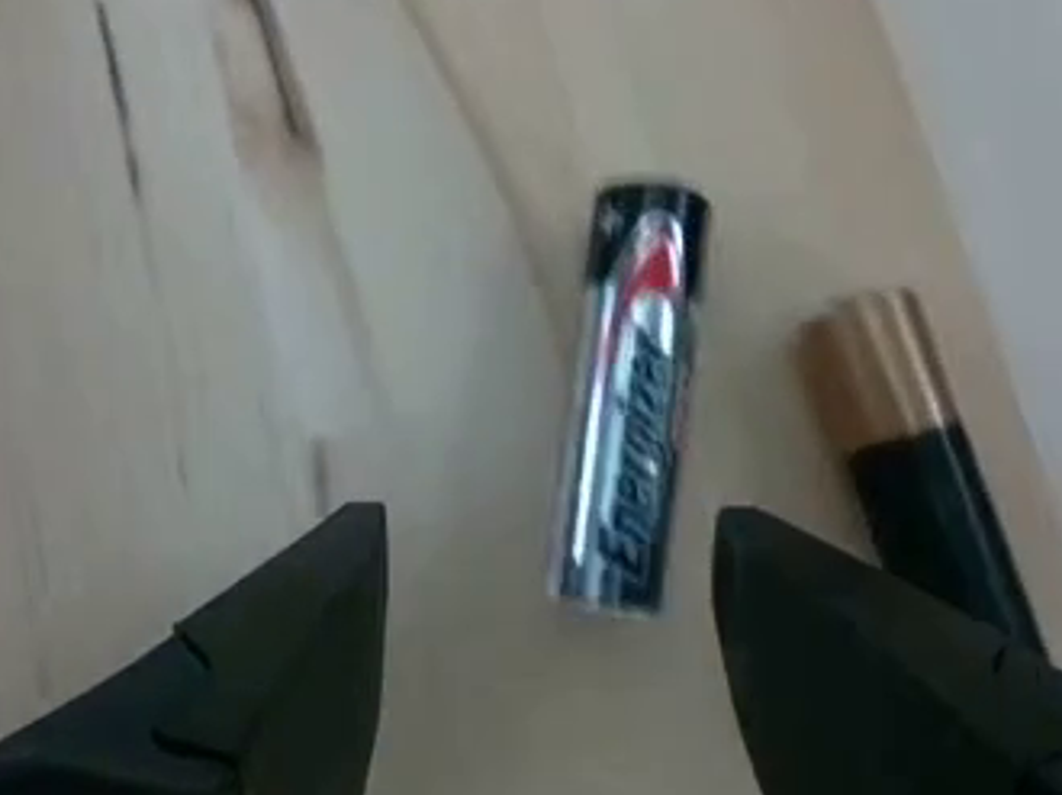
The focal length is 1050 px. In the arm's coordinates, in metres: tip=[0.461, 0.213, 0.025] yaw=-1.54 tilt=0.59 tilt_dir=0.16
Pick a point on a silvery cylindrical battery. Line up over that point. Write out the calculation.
Silvery cylindrical battery: at (648, 236)
Going straight down, the gripper lands at: (550, 546)
Offset right in the image ≈ 0.012 m
Offset up in the image ≈ 0.035 m
Image right, in the arm's axes = (cos(yaw), sin(yaw)) = (cos(-1.54), sin(-1.54)) = (0.031, -1.000)
Image up, in the arm's axes = (-sin(yaw), cos(yaw)) = (1.000, 0.031)
Move = offset right × image right + offset up × image up = 0.012 × (0.031, -1.000) + 0.035 × (1.000, 0.031) = (0.035, -0.011) m
Goal = tip + move = (0.461, 0.213) + (0.035, -0.011) = (0.496, 0.202) m
Length of the move = √(0.035² + (-0.011)²) = 0.037 m
Lined up to begin with (within 0.02 m)? 0.037 ≥ 0.02, so no
